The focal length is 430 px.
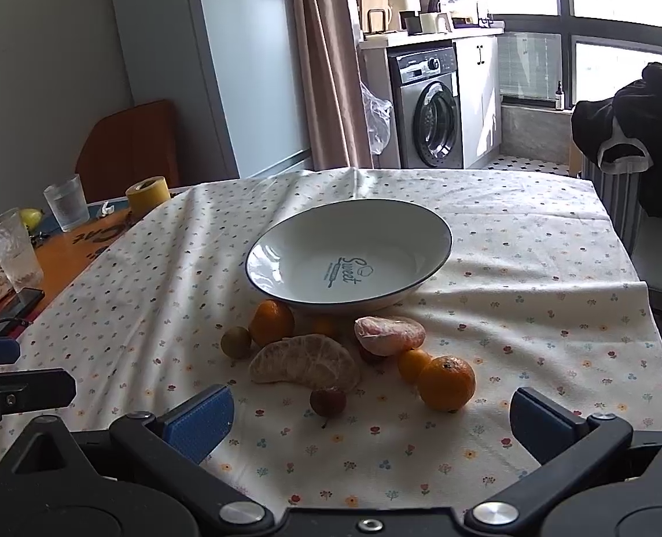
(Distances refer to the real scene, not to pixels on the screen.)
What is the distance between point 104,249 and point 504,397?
2.063ft

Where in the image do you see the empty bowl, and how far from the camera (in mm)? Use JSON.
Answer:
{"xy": [300, 274], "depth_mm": 449}

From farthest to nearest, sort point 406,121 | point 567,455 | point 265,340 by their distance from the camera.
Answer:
1. point 406,121
2. point 265,340
3. point 567,455

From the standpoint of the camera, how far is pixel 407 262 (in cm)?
43.0

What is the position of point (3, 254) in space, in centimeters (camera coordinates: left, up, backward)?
(50.8, 2.7, -52.5)

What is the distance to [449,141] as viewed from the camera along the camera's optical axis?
2.126 meters

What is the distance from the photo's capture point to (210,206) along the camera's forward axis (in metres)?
0.689

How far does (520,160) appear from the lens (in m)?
2.567

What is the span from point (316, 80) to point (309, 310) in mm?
1183

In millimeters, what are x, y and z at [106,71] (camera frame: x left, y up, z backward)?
(814, 705, -1278)

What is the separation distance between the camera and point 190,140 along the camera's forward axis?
49.97 inches

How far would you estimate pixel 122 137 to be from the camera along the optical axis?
1.272 m

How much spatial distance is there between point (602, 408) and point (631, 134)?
3.511ft

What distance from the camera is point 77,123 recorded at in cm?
125.8

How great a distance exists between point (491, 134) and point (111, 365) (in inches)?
106.90

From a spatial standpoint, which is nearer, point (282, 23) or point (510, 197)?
point (510, 197)

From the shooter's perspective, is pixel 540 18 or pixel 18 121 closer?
pixel 18 121

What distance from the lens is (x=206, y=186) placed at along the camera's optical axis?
2.595ft
